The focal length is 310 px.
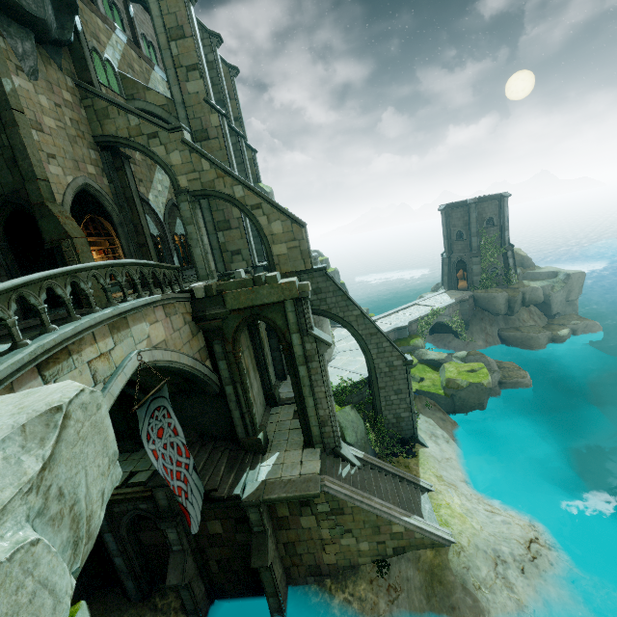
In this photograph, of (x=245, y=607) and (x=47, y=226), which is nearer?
(x=47, y=226)

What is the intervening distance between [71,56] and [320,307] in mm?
16856

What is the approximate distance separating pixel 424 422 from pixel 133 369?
18.5m

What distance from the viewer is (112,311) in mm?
8086

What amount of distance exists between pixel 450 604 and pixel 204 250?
1838cm

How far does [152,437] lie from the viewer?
9.05 metres

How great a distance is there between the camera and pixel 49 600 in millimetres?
2924

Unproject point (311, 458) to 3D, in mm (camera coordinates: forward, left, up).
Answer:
(13547, -148, -6583)

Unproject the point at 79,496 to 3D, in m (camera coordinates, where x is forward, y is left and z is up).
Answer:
(3.73, 2.77, -2.28)

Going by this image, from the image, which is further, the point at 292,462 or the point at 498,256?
the point at 498,256

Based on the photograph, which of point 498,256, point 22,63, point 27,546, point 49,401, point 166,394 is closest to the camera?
point 27,546

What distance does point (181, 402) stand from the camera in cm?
1442

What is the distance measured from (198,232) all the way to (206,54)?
1478cm

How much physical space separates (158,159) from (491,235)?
32.2 metres

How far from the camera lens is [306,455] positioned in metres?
13.8

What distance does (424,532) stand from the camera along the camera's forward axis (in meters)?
12.4

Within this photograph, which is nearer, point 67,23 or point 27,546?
point 27,546

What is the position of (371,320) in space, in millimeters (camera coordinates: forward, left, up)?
(16641, -3406, -650)

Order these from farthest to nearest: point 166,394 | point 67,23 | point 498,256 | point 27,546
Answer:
point 498,256, point 67,23, point 166,394, point 27,546

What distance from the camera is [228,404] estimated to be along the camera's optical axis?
13961mm

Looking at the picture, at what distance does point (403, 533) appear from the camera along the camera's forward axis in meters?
12.4

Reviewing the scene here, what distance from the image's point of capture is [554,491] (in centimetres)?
1648

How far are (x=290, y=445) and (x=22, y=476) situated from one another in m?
12.5
